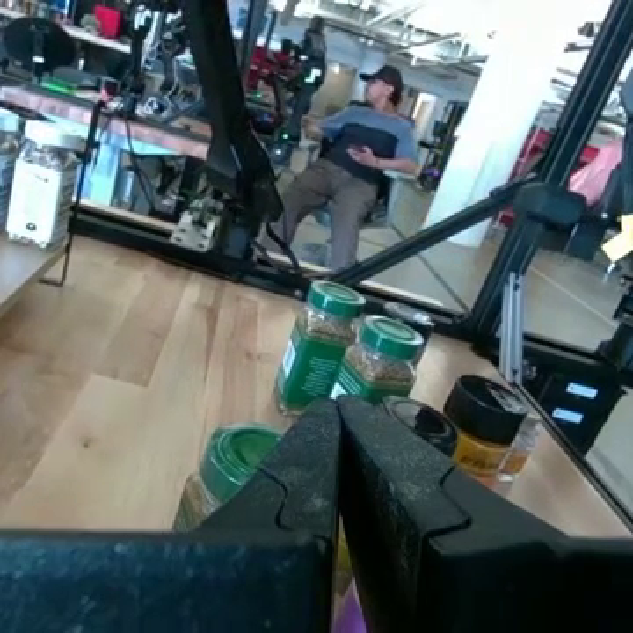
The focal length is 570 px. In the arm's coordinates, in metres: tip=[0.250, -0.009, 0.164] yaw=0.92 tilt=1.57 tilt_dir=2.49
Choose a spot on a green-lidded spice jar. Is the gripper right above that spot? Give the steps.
Green-lidded spice jar: pixel (322, 334)
Going straight down, the gripper lands: below the picture
Offset right in the picture ≈ 0.053 m
Offset up in the picture ≈ 0.320 m
Picture right, in the arm's axes = (cos(yaw), sin(yaw)) = (cos(0.92), sin(0.92)) = (0.606, 0.796)
Picture up, in the arm's axes = (-sin(yaw), cos(yaw)) = (-0.796, 0.606)
Move = offset right · picture right + offset up · picture up = 0.053 · (0.606, 0.796) + 0.320 · (-0.796, 0.606) = (-0.223, 0.236) m
Target = tip + move = (0.250, -0.009) + (-0.223, 0.236) = (0.027, 0.227) m
Distance to move = √((-0.223)² + 0.236²) = 0.325 m
Lined up (within 0.02 m)? 0.325 ≥ 0.02, so no
